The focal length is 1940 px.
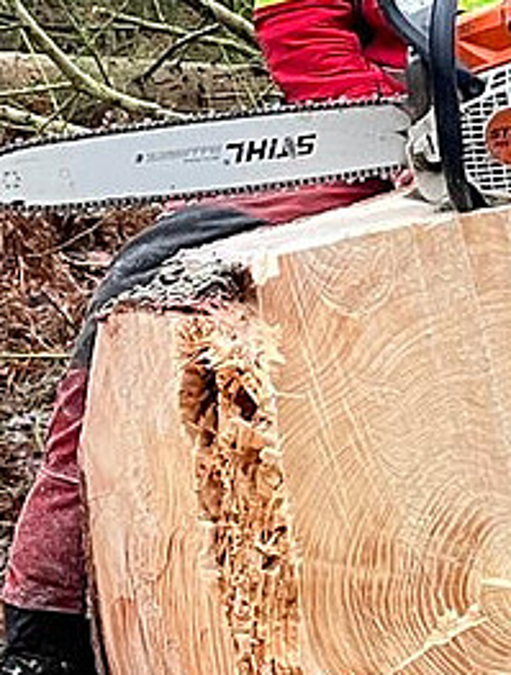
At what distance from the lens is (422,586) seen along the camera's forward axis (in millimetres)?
2263

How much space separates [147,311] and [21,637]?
0.90 meters

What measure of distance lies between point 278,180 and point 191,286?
0.54m

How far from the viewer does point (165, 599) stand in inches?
89.4

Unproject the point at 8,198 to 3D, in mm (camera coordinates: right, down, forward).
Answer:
(-345, -195, 2743)

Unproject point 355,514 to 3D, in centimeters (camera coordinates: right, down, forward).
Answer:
(11, 20, 221)

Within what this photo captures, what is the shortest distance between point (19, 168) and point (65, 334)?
134 inches

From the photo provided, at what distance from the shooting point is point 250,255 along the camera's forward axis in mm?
2158

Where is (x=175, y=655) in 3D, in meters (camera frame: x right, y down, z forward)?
(-0.09, 0.36, 2.28)

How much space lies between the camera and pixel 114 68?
22.4 feet

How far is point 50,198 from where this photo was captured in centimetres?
272

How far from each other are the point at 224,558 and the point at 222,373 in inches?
8.4

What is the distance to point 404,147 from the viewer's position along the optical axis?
104 inches

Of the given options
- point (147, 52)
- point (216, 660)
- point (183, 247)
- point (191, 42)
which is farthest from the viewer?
point (147, 52)

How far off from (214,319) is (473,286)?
32cm

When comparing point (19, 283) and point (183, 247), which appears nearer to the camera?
point (183, 247)

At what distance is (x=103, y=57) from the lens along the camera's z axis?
6.68m

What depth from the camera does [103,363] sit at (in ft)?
7.63

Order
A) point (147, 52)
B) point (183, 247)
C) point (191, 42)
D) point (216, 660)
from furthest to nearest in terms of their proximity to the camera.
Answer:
point (147, 52) → point (191, 42) → point (183, 247) → point (216, 660)

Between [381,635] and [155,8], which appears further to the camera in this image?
[155,8]

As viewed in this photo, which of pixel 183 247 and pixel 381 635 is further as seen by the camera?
pixel 183 247

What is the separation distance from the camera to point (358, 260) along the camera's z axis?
2.19 m

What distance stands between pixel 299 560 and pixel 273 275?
0.32 m
